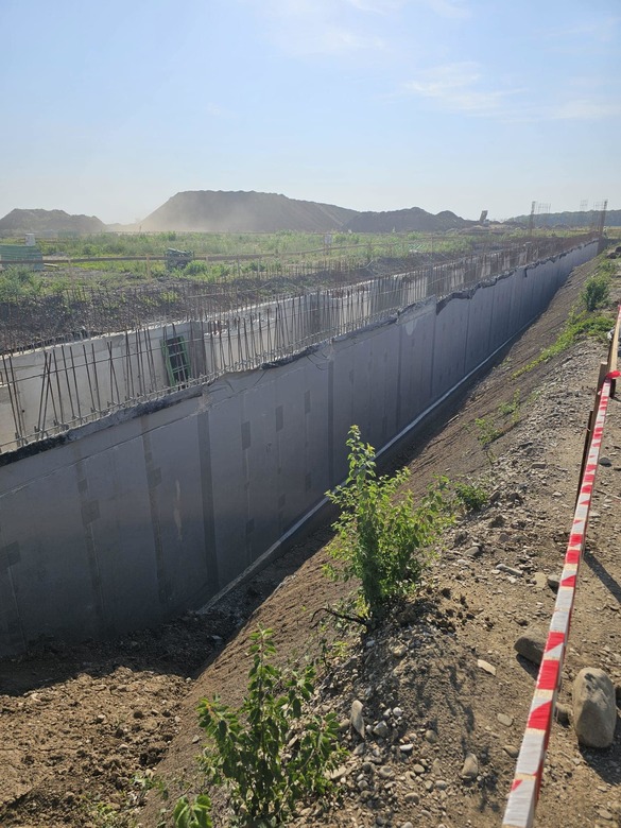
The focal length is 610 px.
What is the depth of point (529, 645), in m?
4.148
